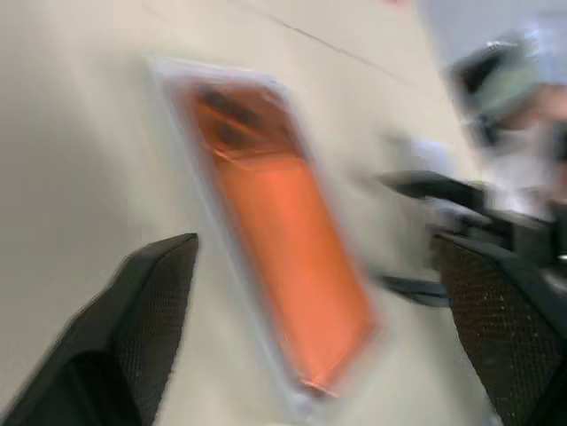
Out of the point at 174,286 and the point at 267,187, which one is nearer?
the point at 174,286

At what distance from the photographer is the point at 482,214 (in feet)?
0.849

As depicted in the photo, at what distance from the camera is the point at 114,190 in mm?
136

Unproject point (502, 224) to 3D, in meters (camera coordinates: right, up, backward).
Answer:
(0.155, -0.006, -0.247)

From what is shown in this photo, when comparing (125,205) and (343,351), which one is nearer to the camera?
(125,205)

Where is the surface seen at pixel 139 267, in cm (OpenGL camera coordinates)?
(-3.0, -1.1, -7.2)

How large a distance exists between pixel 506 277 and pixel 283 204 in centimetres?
13.6

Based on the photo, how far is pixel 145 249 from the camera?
0.081 metres

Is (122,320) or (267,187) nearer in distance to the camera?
(122,320)

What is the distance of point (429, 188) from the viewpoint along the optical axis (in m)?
0.256

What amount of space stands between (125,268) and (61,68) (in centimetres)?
11.2

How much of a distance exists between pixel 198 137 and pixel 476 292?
0.433 ft

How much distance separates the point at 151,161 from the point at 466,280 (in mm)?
128

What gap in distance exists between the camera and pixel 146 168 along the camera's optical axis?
14.9cm

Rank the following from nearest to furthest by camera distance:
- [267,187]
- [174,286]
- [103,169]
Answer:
[174,286]
[103,169]
[267,187]

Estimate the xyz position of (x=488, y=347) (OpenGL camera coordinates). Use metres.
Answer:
(0.044, -0.029, -0.075)

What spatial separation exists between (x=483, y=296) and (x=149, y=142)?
139mm

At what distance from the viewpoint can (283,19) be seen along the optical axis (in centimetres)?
30.5

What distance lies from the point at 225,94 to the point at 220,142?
0.120ft

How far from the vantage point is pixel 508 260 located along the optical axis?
74mm

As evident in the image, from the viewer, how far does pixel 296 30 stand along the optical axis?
0.315 metres

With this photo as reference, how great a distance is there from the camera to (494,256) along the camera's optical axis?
76 mm

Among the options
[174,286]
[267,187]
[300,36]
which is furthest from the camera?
[300,36]
